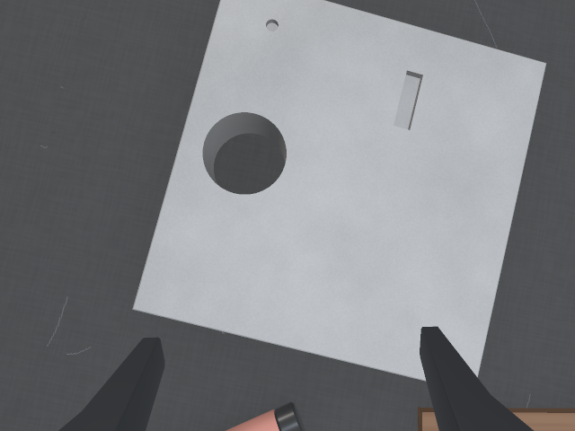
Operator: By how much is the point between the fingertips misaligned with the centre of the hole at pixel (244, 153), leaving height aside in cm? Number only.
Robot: 7.7
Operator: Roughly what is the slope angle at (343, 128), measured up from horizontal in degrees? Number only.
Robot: 0
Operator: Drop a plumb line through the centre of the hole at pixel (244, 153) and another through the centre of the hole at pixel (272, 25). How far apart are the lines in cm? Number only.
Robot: 5.7
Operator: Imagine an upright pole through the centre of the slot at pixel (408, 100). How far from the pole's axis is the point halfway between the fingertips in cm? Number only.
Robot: 11.1
